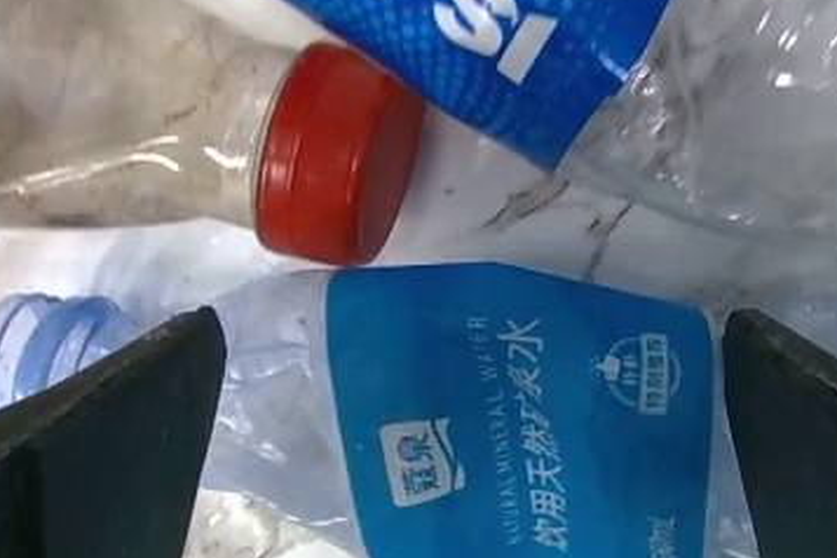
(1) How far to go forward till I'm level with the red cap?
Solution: Roughly 1.2 in.
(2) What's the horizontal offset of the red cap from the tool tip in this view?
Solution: Roughly 0.8 in to the left.
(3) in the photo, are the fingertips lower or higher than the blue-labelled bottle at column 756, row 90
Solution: In the photo, the fingertips appear lower than the blue-labelled bottle at column 756, row 90.
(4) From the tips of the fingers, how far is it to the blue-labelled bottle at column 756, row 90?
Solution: That's about 2.5 in.
